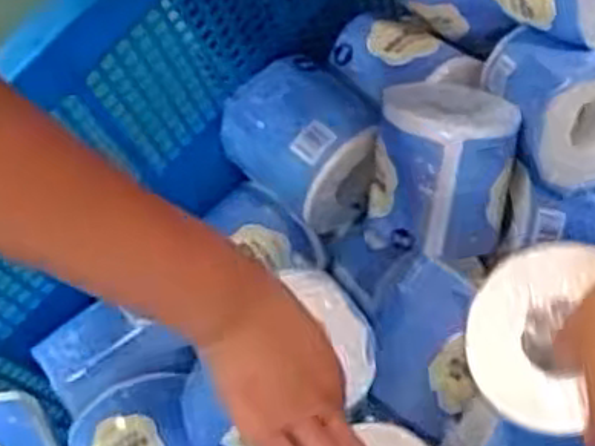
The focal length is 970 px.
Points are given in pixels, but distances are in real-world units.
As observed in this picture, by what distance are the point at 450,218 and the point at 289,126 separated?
0.489ft

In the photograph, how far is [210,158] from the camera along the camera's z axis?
2.712ft

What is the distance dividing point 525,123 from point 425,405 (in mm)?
233

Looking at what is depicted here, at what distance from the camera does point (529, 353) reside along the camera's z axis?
1.674ft

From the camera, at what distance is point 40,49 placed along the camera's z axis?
0.630 meters

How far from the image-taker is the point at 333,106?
2.545ft

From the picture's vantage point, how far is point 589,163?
739 millimetres

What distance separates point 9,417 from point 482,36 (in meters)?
0.478

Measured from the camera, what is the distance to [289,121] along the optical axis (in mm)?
779

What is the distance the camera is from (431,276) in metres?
0.707

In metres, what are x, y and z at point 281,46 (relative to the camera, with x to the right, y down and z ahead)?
(-0.011, -0.146, 0.827)

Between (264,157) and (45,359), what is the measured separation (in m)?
0.222

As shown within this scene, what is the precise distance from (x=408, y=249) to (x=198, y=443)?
0.682 feet

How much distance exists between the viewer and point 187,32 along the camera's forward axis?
0.718 meters

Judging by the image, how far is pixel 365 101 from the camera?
0.789 m

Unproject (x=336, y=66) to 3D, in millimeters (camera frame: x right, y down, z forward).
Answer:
(35, -132, 835)

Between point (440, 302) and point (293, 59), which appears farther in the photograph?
point (293, 59)

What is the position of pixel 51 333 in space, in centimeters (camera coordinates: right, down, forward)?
(-17.8, 8.3, 75.9)

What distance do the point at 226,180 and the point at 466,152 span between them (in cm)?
23.8
